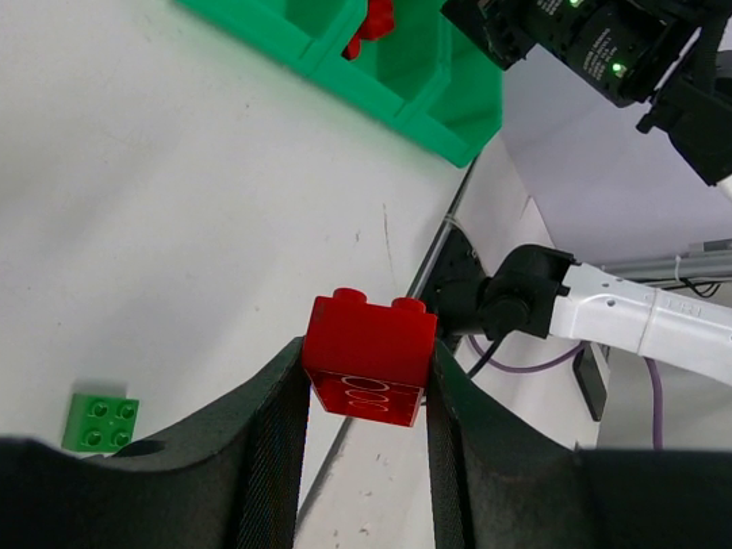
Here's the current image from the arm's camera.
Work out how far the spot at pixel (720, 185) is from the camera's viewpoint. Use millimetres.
approximately 353 millimetres
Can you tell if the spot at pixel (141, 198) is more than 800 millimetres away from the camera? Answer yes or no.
no
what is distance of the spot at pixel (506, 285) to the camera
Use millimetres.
approximately 500 millimetres
